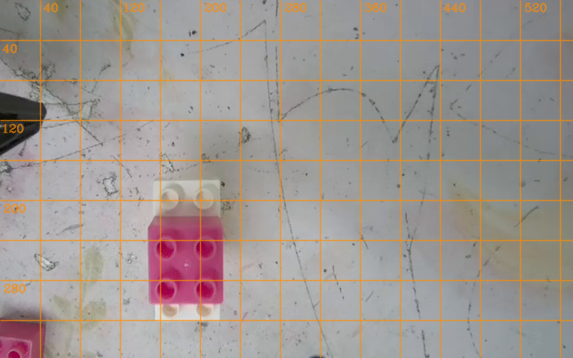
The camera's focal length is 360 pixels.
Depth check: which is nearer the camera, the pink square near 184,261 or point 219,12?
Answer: pink square near 184,261
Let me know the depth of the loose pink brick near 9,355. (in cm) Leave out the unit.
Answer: 17.9
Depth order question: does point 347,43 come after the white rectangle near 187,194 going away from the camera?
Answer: yes
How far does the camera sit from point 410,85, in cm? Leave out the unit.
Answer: 24.6
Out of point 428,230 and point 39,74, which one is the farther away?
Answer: point 428,230
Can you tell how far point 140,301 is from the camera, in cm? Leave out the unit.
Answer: 21.6
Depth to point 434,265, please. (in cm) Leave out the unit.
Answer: 26.0
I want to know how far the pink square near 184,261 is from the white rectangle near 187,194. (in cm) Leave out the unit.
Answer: 3.2
